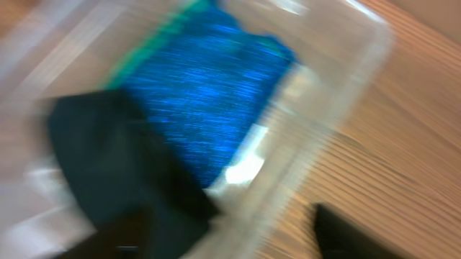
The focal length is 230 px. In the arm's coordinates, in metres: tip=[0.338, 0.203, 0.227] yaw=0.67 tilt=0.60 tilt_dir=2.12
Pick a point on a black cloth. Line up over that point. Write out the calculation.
Black cloth: at (125, 173)
Going straight down, the gripper lands at: (215, 183)
Offset right in the image ≈ -0.100 m
Offset up in the image ≈ 0.011 m
Image right, in the arm's axes = (cos(yaw), sin(yaw)) = (cos(0.67), sin(0.67)) = (0.784, 0.621)
Image up, in the arm's axes = (-sin(yaw), cos(yaw)) = (-0.621, 0.784)
Move = offset right * image right + offset up * image up = -0.100 * (0.784, 0.621) + 0.011 * (-0.621, 0.784) = (-0.085, -0.053) m
Target = tip + move = (0.338, 0.203) + (-0.085, -0.053) = (0.253, 0.150) m
Distance to move = sqrt((-0.085)^2 + (-0.053)^2) = 0.100 m
Already lined up (within 0.02 m)? 0.100 >= 0.02, so no
